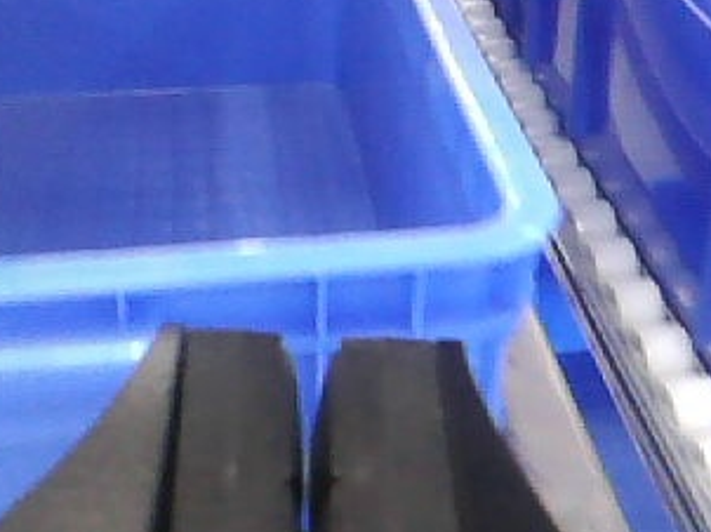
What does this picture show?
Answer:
A dark two-fingered gripper is in front of a blue plastic bin, with a row of white rollers and more blue plastic to the right.
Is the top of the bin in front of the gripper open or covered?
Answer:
Open
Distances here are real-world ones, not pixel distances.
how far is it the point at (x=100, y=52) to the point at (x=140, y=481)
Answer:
about 61.5 centimeters
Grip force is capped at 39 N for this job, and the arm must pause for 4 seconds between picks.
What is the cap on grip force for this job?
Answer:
The grip force is capped at 39 N.
